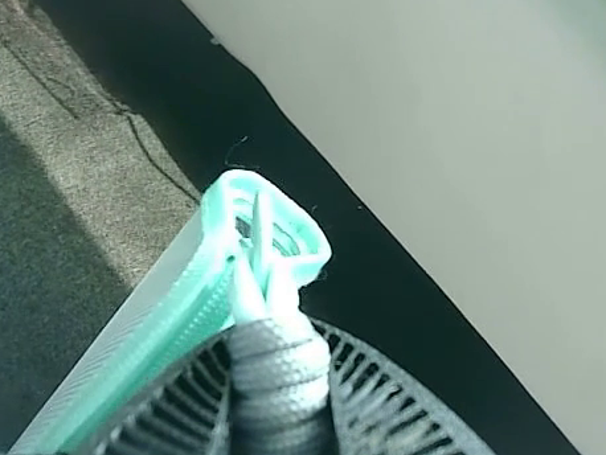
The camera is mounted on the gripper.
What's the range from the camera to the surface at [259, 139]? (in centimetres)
It's roughly 44.8 centimetres from the lens.
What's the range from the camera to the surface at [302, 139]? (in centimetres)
It's roughly 46.3 centimetres from the lens.
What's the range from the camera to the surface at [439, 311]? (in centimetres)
It's roughly 44.1 centimetres from the lens.
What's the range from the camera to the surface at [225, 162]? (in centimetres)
It's roughly 42.8 centimetres from the lens.
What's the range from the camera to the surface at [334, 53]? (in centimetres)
It's roughly 40.2 centimetres from the lens.
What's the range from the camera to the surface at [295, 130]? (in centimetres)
It's roughly 46.5 centimetres from the lens.
